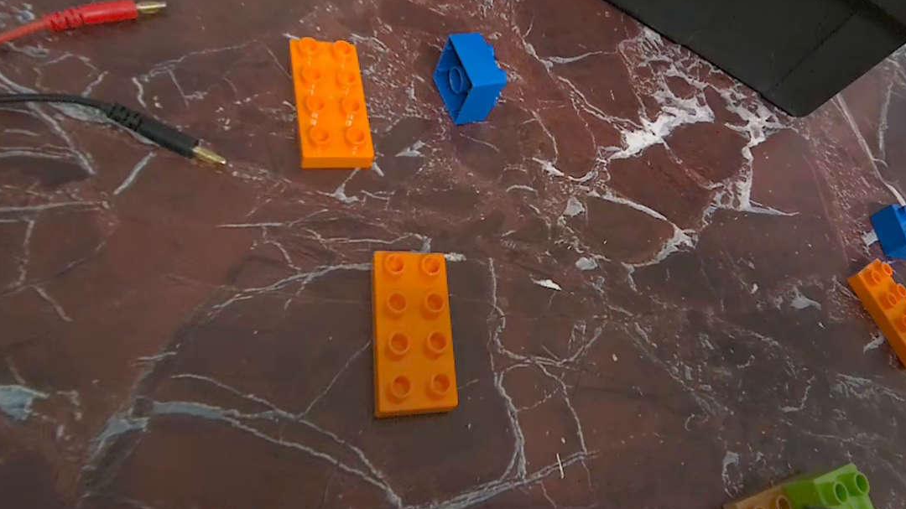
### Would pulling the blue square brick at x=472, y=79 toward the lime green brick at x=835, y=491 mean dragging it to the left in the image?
no

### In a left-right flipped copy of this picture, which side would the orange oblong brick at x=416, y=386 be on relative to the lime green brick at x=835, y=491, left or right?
right

